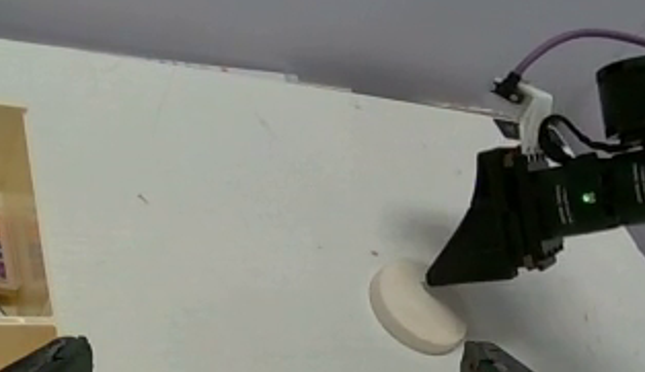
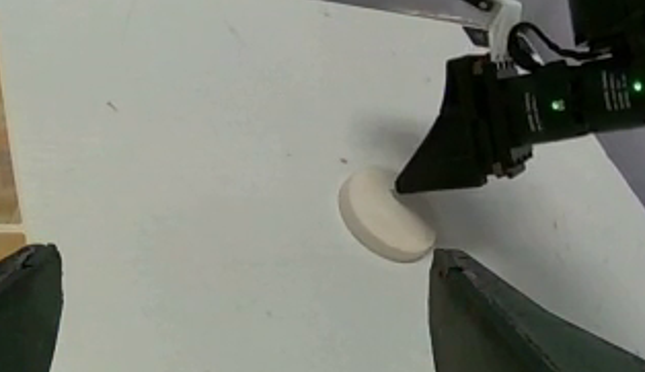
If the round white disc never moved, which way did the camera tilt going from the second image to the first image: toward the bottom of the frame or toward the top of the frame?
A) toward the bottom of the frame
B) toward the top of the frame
B
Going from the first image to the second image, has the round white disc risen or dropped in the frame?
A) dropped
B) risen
B
